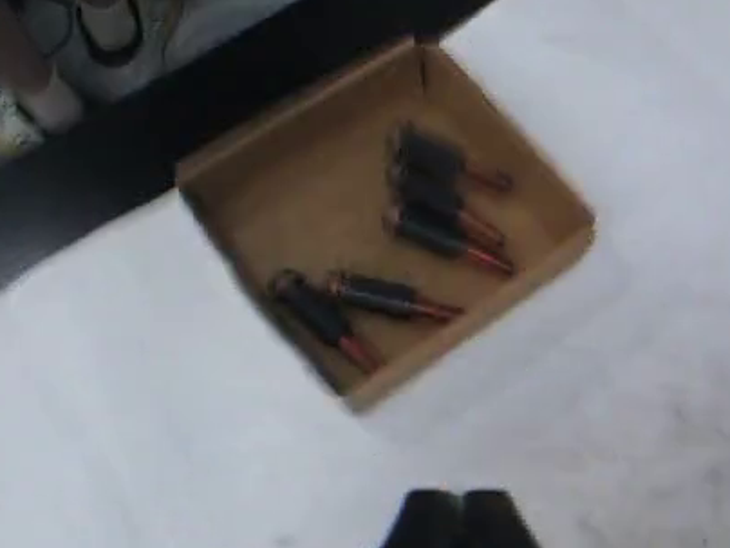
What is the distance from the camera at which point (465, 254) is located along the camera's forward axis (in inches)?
18.41

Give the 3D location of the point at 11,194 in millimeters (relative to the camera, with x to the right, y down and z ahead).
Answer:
(-193, -43, 515)

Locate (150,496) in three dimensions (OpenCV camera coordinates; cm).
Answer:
(-10.3, 10.8, 44.2)

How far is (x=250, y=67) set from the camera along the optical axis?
532mm

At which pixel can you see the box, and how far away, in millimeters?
(297, 201), 494 millimeters

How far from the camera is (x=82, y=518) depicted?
0.441m

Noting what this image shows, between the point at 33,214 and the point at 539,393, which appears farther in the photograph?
the point at 33,214

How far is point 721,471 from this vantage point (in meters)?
0.418

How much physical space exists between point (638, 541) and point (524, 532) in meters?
0.344

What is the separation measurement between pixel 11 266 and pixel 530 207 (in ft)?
0.918

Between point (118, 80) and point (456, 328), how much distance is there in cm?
112.5

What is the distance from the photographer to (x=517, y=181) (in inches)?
19.11

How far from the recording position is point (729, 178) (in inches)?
18.77

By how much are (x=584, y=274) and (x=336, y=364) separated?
138mm

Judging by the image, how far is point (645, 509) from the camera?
415mm

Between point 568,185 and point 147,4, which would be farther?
point 147,4

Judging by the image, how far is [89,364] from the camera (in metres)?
0.471

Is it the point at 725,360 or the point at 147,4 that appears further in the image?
the point at 147,4
